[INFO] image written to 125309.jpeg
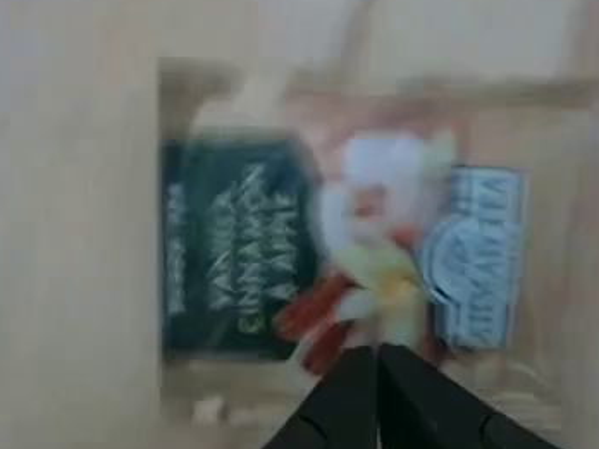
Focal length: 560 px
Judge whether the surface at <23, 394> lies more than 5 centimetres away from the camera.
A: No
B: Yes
B
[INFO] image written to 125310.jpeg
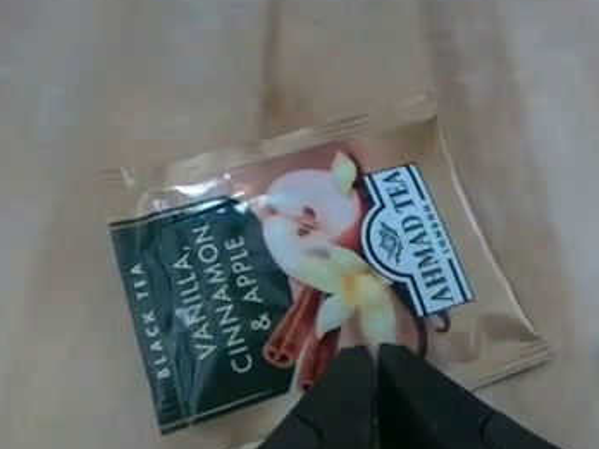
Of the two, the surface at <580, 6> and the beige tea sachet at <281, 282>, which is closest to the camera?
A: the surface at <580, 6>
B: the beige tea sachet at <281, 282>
B
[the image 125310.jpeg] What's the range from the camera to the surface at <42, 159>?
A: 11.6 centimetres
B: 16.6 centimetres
A
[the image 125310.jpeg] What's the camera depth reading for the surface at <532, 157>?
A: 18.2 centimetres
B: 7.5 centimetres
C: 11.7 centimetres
C
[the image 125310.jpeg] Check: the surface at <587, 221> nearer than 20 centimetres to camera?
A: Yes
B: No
A
